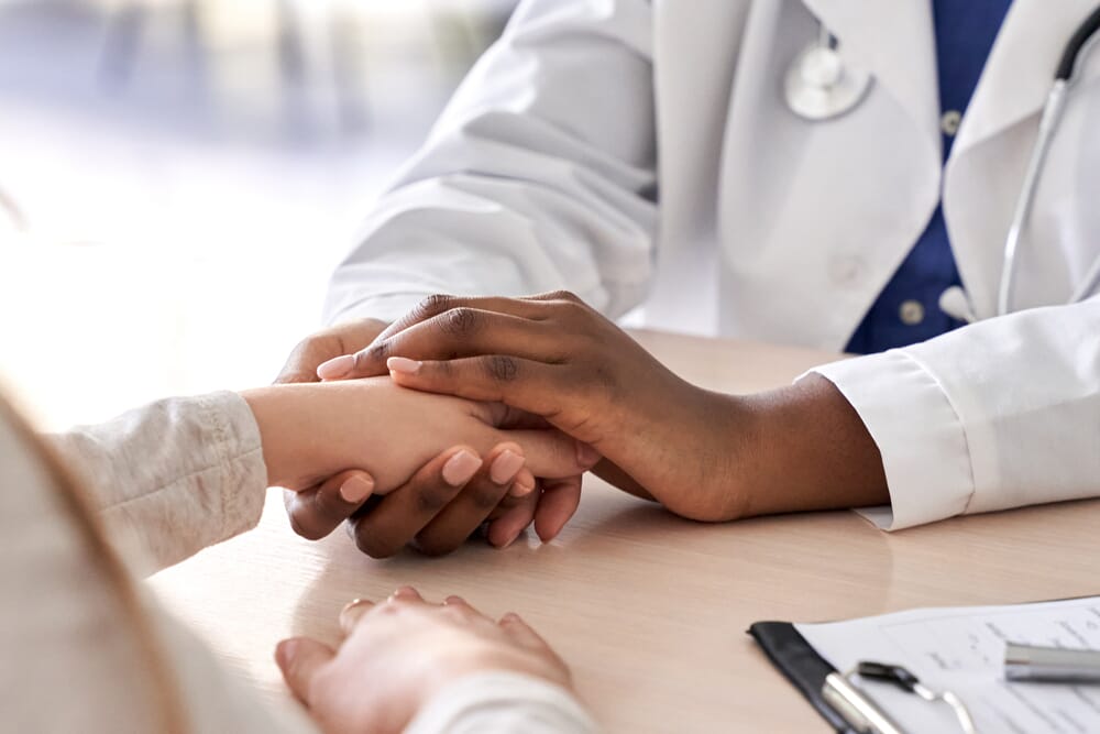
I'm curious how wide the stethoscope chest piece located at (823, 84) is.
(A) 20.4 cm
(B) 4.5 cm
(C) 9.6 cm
B

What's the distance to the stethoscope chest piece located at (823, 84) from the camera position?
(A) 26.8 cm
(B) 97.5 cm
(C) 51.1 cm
B

